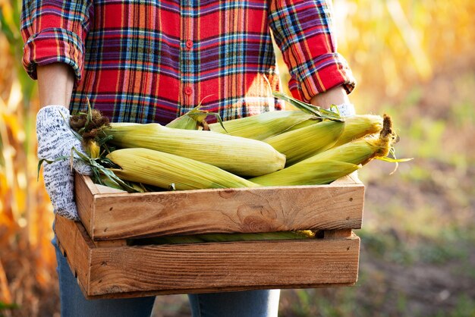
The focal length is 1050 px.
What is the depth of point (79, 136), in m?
1.506
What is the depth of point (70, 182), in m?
1.512
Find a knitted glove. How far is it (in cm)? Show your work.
Location: (55, 149)
Edge pixels: (50, 105), (68, 218)
Size in the image = sqrt((68 - 50)^2 + (218 - 105)^2) = 114 px
Actual size ≈ 16.3 cm
Depth = focal length * actual size / size in the image = 1050 * 16.3 / 114 = 150.1 cm
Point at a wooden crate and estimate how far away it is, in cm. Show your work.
Location: (212, 259)
Edge pixels: (60, 243), (353, 234)
Size in the image = sqrt((353 - 60)^2 + (243 - 234)^2) = 293 px
Actual size ≈ 40.9 cm
Depth = focal length * actual size / size in the image = 1050 * 40.9 / 293 = 146.6 cm
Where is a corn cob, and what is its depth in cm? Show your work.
Location: (201, 148)
Edge pixels: (104, 130), (284, 163)
Size in the image = sqrt((284 - 104)^2 + (163 - 130)^2) = 183 px
Actual size ≈ 26.6 cm
Depth = focal length * actual size / size in the image = 1050 * 26.6 / 183 = 152.6 cm
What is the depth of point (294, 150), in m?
1.567
